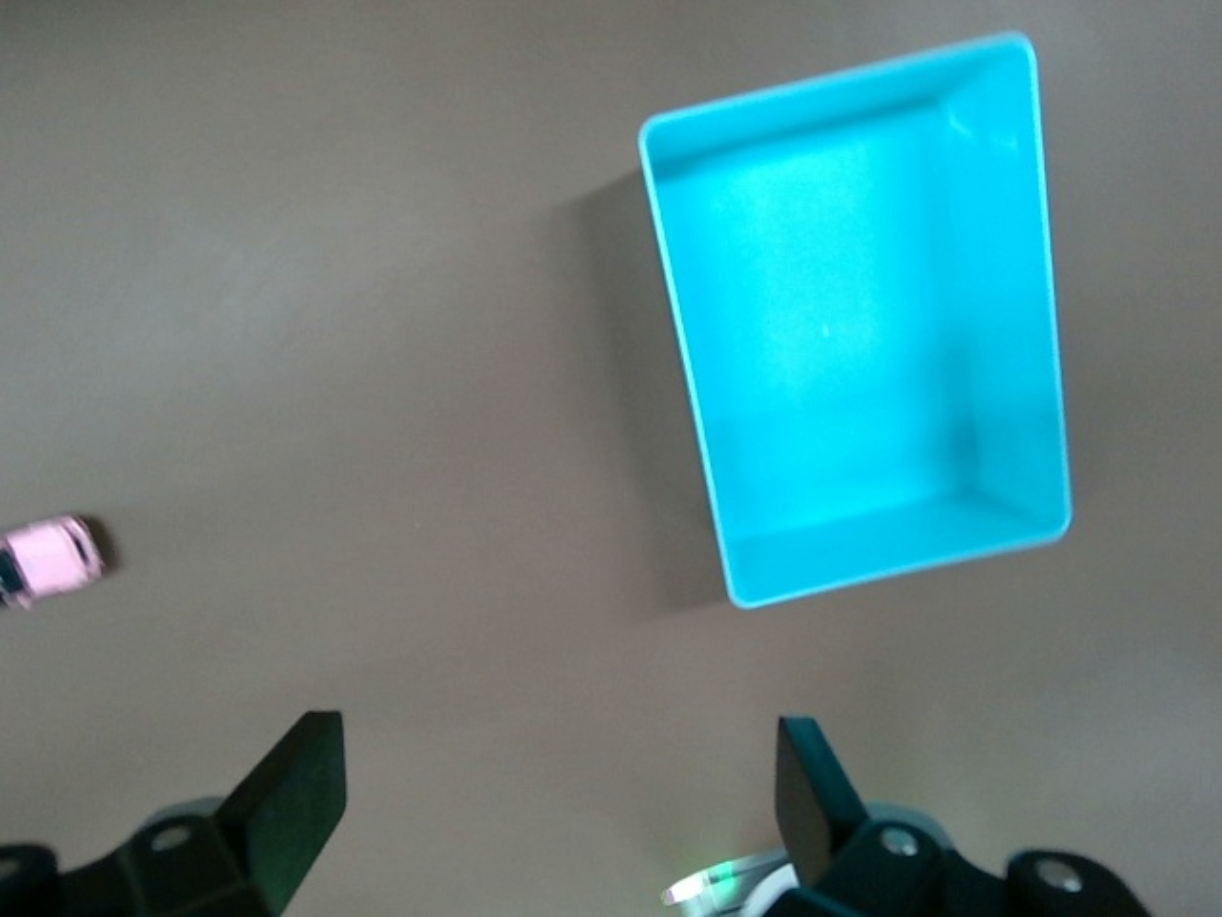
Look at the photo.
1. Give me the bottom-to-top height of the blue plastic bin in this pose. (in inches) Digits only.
3.7
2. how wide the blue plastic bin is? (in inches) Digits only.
9.9
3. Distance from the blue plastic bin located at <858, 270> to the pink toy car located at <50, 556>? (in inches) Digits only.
26.0
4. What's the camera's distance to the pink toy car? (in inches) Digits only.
22.2
